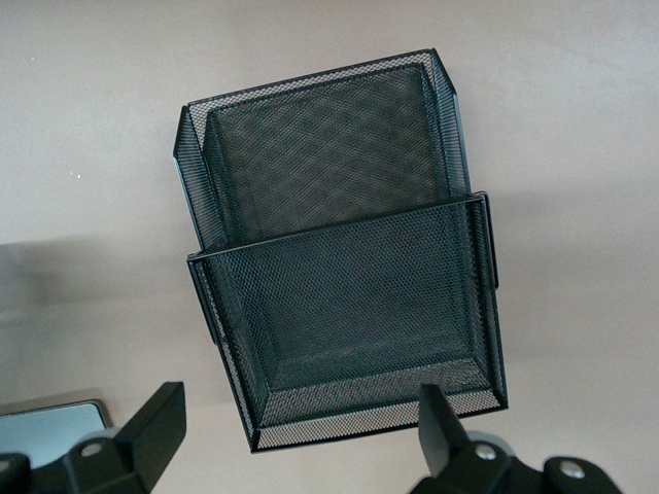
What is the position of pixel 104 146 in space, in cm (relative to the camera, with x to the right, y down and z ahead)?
(-26.6, -12.0, 46.2)

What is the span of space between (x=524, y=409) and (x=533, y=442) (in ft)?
0.182

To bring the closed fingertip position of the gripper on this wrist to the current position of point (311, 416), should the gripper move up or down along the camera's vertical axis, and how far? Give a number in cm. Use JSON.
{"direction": "down", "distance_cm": 11.0}

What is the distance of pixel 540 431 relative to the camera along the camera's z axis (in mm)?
541

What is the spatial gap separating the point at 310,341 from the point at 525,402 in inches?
11.89

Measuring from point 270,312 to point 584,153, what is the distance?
1.360ft

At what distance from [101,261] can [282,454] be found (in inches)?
14.00

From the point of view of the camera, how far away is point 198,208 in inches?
14.17

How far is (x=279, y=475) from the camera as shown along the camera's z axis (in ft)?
1.857

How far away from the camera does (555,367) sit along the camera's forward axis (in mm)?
517

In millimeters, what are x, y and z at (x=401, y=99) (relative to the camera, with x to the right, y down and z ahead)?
(77, -167, 442)

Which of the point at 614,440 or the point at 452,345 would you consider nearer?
the point at 452,345

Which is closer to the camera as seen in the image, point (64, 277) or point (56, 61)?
point (56, 61)

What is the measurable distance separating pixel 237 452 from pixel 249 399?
0.730ft

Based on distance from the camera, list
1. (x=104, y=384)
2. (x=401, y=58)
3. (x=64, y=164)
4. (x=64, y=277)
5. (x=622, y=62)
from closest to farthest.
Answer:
(x=401, y=58), (x=622, y=62), (x=64, y=164), (x=64, y=277), (x=104, y=384)

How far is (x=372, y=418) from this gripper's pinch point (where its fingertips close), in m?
0.250

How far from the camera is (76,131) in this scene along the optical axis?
1.505 ft

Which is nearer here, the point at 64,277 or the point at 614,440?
the point at 64,277

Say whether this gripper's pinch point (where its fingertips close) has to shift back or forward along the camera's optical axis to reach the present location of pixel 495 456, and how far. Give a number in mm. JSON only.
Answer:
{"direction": "back", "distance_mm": 61}

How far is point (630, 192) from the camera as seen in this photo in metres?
0.462

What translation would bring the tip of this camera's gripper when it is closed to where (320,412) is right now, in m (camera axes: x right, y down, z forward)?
(-0.001, 0.106, 0.240)

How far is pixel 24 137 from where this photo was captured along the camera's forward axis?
0.461 m

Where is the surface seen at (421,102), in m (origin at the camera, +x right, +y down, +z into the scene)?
(0.100, -0.163, 0.443)

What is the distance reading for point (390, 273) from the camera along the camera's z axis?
1.586 feet

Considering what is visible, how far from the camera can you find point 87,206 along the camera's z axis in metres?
0.479

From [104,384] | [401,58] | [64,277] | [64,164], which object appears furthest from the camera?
[104,384]

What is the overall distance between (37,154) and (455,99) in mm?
471
